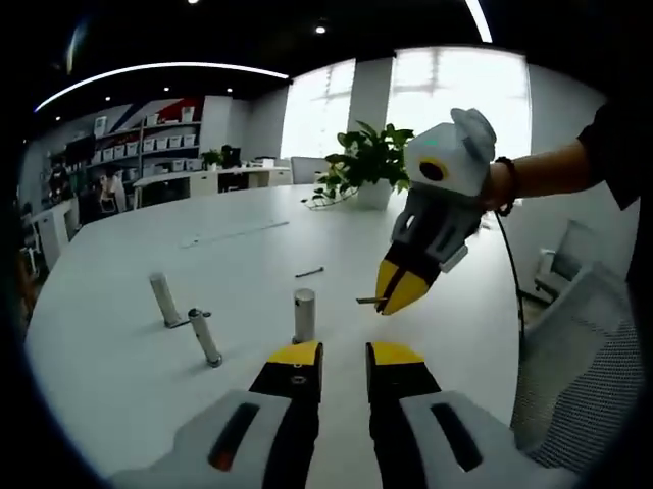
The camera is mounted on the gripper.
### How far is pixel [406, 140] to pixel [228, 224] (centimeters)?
68.4 centimetres

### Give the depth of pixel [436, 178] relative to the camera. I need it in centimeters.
16.0 centimetres

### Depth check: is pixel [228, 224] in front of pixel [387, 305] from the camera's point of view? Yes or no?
No

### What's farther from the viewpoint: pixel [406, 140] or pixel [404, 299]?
Pixel [406, 140]

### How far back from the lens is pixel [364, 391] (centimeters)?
15.9 centimetres

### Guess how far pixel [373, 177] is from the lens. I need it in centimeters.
74.4 centimetres

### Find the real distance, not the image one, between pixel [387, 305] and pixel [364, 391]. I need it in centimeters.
8.3 centimetres

